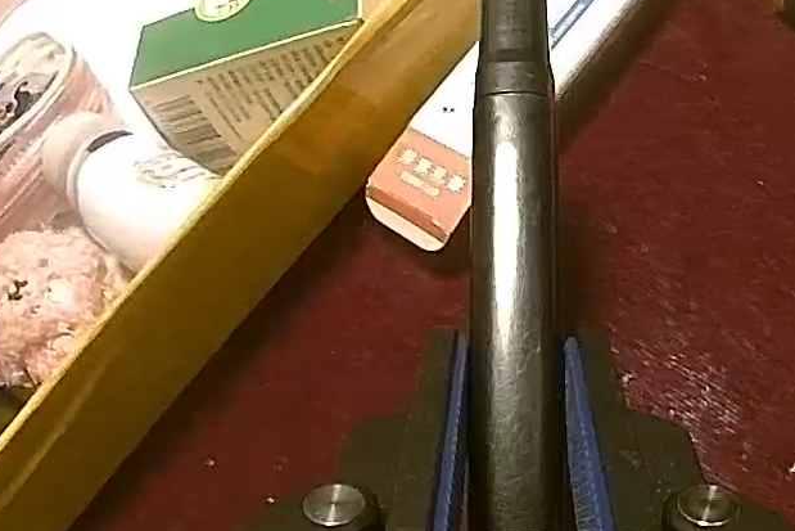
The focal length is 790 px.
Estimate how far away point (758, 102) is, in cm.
21.3
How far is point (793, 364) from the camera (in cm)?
17.0
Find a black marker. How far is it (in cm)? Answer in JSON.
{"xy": [514, 289], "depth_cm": 12.3}
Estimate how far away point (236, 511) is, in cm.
17.3
